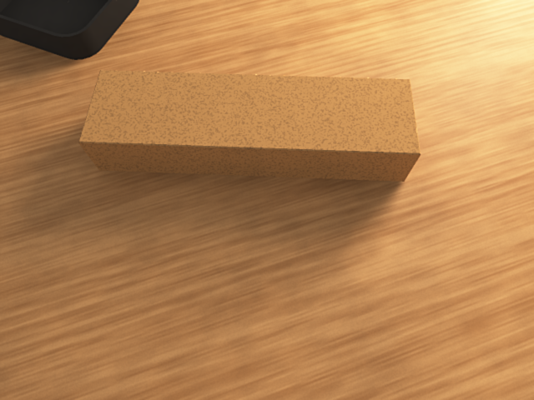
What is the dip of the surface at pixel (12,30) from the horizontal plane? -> about 90 degrees
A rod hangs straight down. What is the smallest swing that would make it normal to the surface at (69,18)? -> about 0 degrees
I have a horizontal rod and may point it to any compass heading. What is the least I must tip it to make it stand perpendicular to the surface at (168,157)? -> about 0 degrees
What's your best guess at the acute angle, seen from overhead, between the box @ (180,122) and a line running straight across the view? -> about 3 degrees
